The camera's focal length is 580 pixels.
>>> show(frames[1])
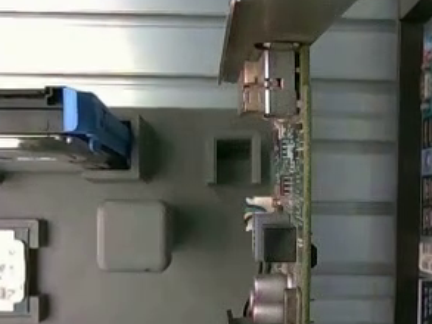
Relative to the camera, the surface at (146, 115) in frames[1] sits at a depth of 377 millimetres.
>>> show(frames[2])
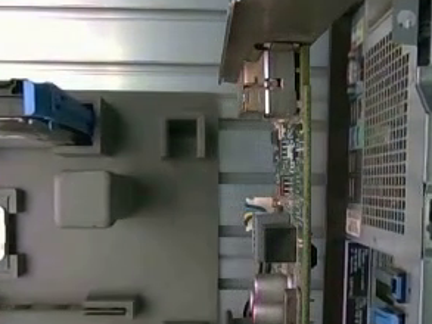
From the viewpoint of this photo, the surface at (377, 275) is 399 millimetres away.
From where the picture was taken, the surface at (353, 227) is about 397 millimetres away.
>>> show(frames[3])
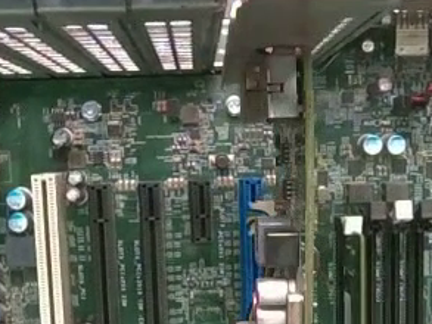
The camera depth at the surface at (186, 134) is 241 millimetres.
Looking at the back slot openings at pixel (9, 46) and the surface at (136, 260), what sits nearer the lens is the back slot openings at pixel (9, 46).
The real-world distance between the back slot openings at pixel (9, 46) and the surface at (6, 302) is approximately 118 millimetres.
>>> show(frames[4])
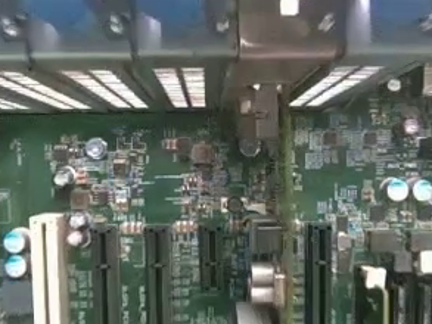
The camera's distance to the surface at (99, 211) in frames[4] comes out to 223 millimetres.
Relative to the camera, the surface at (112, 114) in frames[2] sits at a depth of 427 millimetres.
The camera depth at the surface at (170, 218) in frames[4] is 223 millimetres.
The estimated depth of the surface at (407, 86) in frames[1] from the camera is 363 millimetres.
